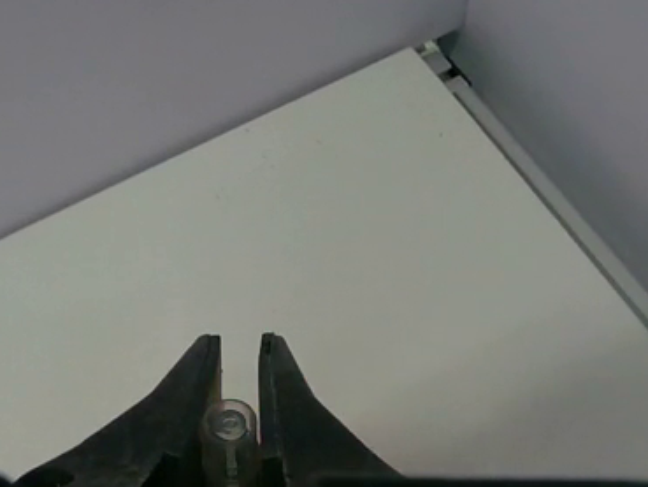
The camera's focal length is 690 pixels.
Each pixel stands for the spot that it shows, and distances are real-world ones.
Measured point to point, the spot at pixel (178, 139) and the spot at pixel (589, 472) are 29.0 centimeters apart.
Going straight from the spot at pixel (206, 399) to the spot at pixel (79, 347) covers 28.0 centimeters.
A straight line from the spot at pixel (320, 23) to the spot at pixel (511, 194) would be 14.8 centimeters long.
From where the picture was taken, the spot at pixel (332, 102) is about 44.1 centimeters away.
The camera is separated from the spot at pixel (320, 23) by 40.5 centimeters.
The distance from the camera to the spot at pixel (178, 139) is 42.2 centimeters.
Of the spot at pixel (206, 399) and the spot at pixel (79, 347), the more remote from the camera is the spot at pixel (79, 347).
